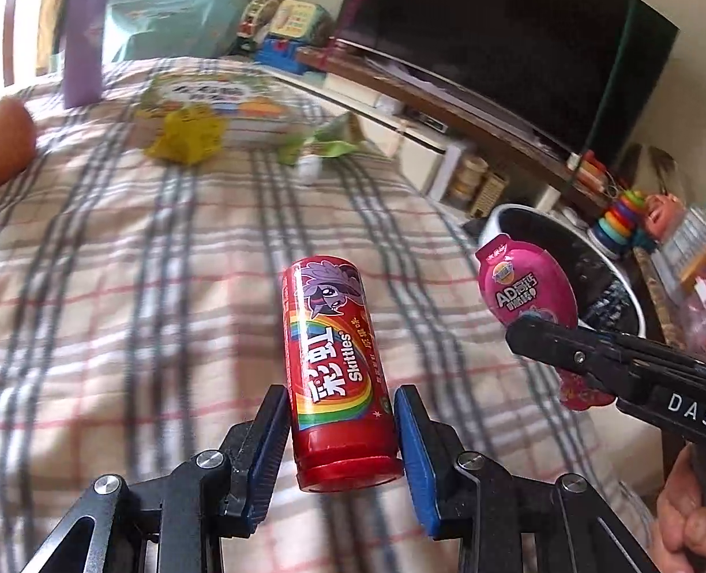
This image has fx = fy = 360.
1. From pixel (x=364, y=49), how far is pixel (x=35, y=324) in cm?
about 159.2cm
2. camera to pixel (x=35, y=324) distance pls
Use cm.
about 13.3cm
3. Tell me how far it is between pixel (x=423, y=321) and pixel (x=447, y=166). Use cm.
about 107.0cm
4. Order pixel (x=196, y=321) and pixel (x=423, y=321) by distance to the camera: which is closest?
pixel (x=196, y=321)
